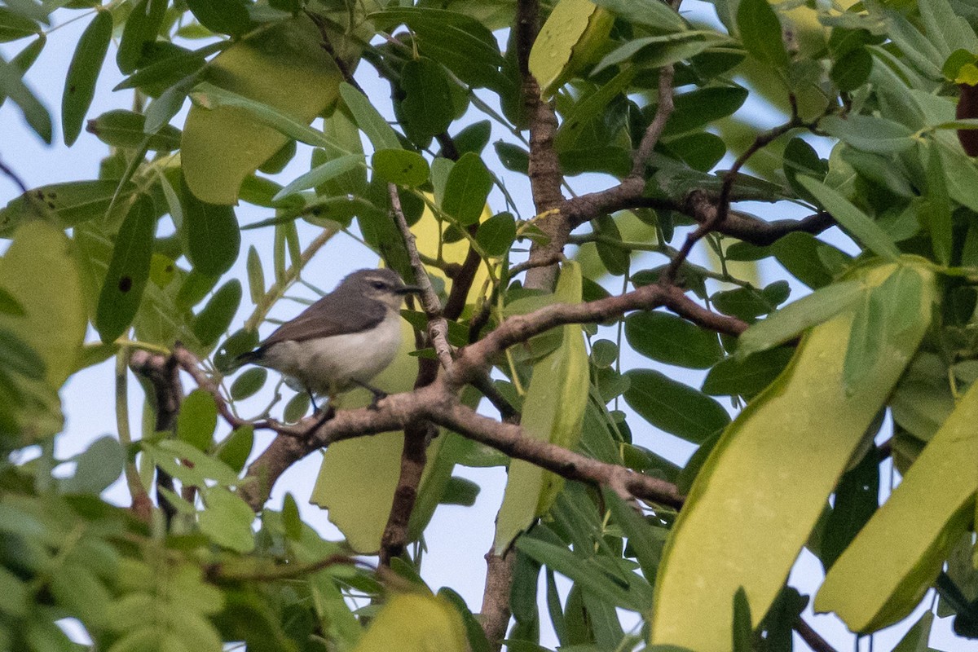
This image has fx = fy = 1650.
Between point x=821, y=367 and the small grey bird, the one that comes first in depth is point x=821, y=367.
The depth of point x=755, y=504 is 46.1 centimetres.
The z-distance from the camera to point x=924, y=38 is 53.0 centimetres.
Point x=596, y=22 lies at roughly 53.0 centimetres from the camera.
